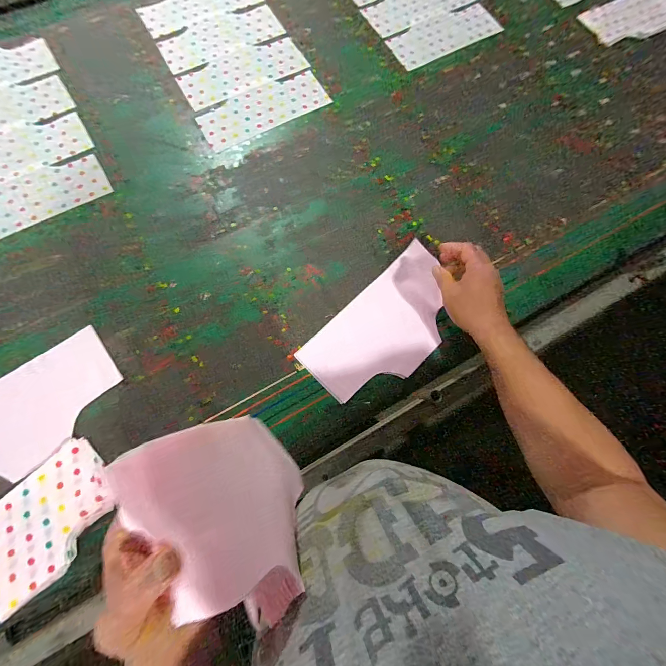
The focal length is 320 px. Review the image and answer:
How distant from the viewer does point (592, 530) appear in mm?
263

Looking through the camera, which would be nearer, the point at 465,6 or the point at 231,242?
the point at 231,242

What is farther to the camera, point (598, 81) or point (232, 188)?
point (598, 81)

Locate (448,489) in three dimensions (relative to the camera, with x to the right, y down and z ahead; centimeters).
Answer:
(12.9, 17.6, 35.9)

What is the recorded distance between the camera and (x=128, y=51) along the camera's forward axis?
75.1 centimetres

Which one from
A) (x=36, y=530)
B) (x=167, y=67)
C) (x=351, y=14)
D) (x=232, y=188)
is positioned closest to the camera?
(x=36, y=530)

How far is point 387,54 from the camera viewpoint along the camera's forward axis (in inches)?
30.99

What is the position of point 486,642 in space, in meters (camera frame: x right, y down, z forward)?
(0.095, 0.191, 0.198)

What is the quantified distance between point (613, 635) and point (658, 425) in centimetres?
87.4

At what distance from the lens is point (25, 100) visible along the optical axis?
708 mm

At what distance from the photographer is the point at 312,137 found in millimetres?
717

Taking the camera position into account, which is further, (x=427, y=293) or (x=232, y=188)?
(x=232, y=188)

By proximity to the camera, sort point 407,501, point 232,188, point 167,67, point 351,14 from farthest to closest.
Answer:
1. point 351,14
2. point 167,67
3. point 232,188
4. point 407,501

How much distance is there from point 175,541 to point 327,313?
0.43m

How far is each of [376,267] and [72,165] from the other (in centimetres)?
66.7

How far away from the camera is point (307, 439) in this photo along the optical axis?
52.7 centimetres

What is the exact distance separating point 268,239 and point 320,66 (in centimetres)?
48.8

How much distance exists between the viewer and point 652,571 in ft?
0.68

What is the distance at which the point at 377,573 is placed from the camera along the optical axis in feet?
0.89

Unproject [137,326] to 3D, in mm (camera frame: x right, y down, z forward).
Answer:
(-347, -11, 568)

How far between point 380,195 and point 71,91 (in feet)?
2.39

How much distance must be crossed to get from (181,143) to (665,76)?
136.2cm

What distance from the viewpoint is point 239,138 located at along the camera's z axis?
2.279 feet
